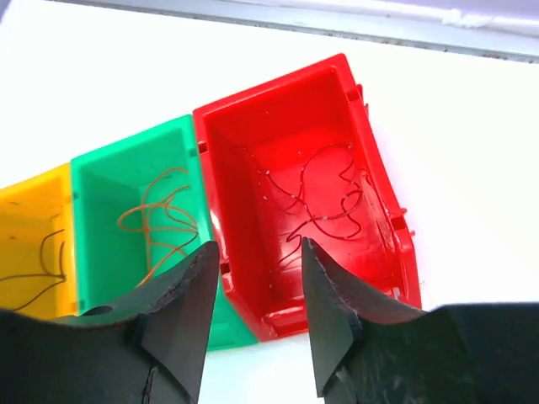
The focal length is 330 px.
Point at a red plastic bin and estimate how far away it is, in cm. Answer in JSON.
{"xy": [287, 145], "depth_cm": 29.7}
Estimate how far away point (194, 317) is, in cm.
8.9
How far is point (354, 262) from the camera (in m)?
0.262
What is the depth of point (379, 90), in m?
0.289
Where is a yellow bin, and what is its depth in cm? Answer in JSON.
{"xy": [38, 285], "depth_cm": 33.2}
